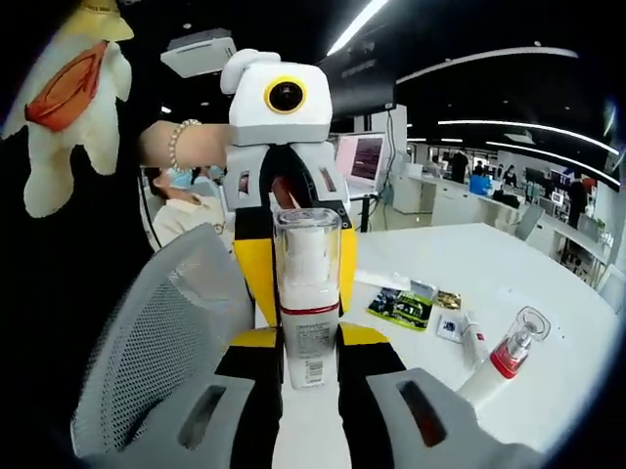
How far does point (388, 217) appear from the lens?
3.406 meters

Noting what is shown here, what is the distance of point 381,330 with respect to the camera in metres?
0.305

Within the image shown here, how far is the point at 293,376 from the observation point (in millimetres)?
102

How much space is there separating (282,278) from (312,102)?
11.7 cm

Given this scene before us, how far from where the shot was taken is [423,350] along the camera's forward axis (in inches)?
9.88

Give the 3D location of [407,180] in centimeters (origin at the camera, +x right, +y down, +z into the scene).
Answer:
(176.7, -100.1, 336.7)

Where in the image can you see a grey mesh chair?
[156,332]

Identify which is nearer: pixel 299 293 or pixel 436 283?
pixel 299 293

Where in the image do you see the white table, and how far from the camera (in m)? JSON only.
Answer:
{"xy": [470, 263], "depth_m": 0.486}

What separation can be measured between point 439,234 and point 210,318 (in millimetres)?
817

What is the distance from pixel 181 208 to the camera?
68.9 centimetres

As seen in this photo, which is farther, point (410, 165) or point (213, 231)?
point (410, 165)

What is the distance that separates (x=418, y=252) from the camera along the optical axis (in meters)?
0.575

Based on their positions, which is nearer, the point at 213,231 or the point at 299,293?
the point at 299,293

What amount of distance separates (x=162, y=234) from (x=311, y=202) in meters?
0.708

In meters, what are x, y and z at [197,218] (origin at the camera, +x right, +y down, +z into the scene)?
(-0.428, -0.065, 0.706)

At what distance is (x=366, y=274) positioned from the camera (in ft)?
1.526

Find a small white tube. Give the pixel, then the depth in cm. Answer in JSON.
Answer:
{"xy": [471, 342], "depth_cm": 21.5}

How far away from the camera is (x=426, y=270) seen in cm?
47.8

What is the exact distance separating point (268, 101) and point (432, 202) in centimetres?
423.4
